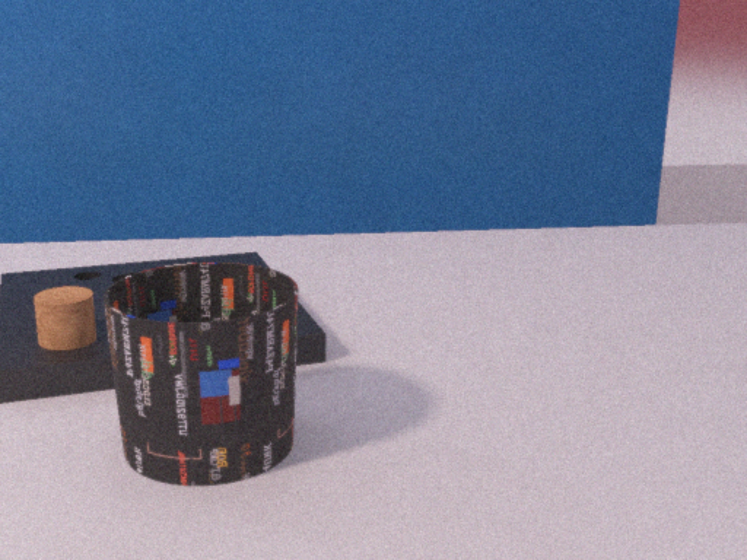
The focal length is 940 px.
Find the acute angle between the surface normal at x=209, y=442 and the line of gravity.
87°.
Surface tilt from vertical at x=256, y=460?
3°.
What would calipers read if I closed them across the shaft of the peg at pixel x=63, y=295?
3.1 centimeters.
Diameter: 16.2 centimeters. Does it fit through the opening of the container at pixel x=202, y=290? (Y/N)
N.
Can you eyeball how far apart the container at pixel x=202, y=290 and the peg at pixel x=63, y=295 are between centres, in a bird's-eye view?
12.8 centimeters.
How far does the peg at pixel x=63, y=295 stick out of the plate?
2.7 centimeters.
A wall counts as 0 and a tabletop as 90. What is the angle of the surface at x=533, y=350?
90°.
